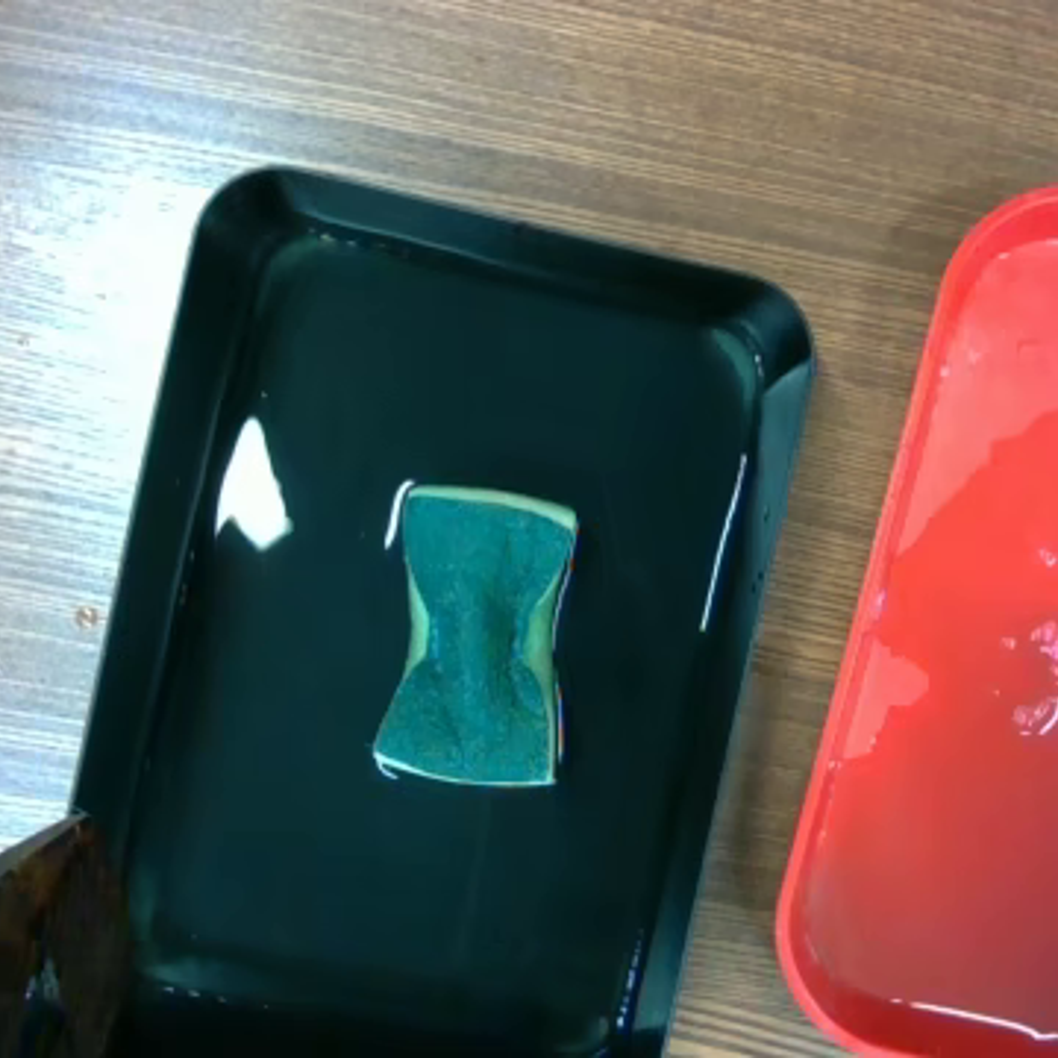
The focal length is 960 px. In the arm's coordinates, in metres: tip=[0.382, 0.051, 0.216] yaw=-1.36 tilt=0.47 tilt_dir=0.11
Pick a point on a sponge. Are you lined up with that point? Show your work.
Sponge: at (477, 639)
Going straight down, the gripper lands at: (562, 639)
Gap right in the picture ≈ -0.027 m
Gap up in the picture ≈ 0.002 m
Picture right, in the arm's axes = (cos(yaw), sin(yaw)) = (cos(-1.36), sin(-1.36)) = (0.209, -0.978)
Picture up, in the arm's axes = (-sin(yaw), cos(yaw)) = (0.978, 0.209)
Move = gap right · picture right + gap up · picture up = -0.027 · (0.209, -0.978) + 0.002 · (0.978, 0.209) = (-0.004, 0.027) m
New position = tip + move = (0.382, 0.051) + (-0.004, 0.027) = (0.378, 0.078) m
Length of the move = √((-0.004)² + 0.027²) = 0.027 m
Lined up (within 0.02 m)? 0.027 ≥ 0.02, so no
